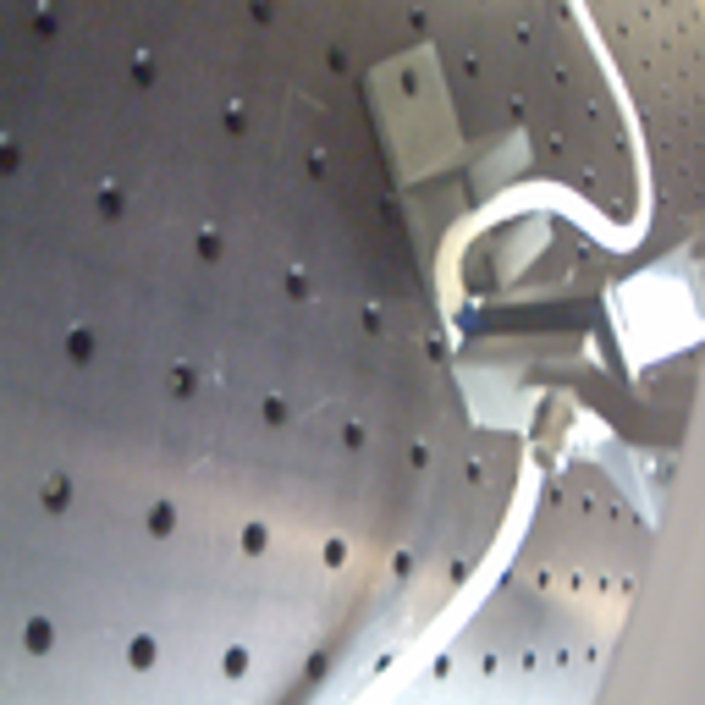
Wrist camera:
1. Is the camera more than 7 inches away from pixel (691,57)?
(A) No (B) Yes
(B) Yes
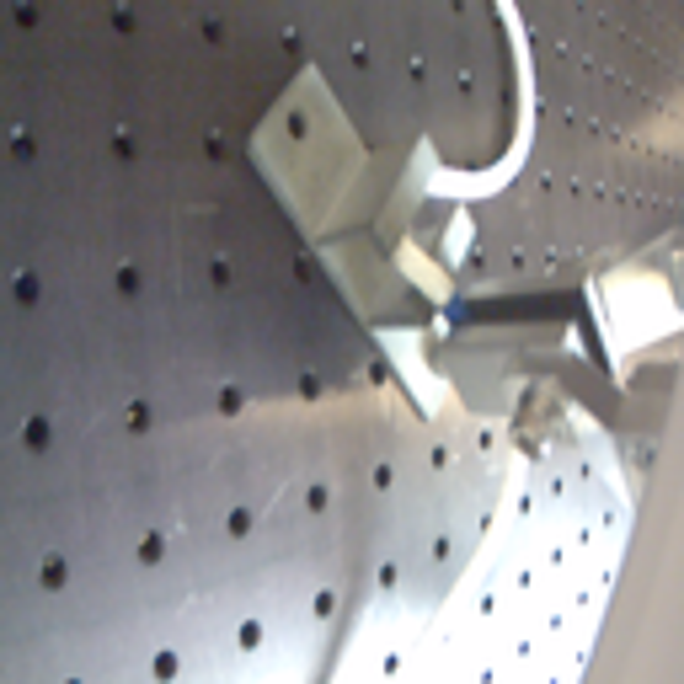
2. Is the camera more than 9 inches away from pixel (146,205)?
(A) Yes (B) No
(B) No
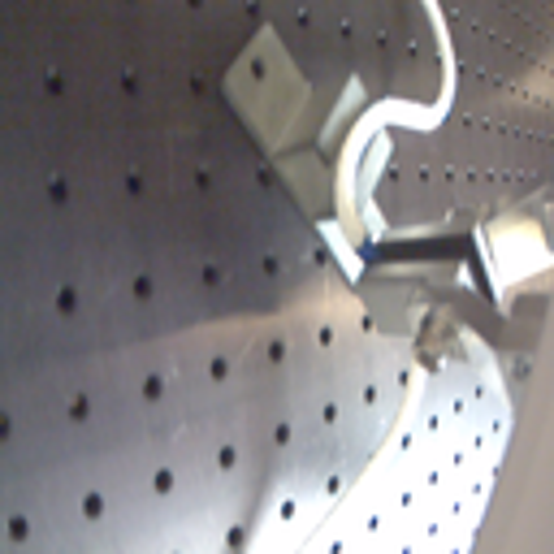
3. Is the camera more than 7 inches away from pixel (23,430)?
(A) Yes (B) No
(B) No
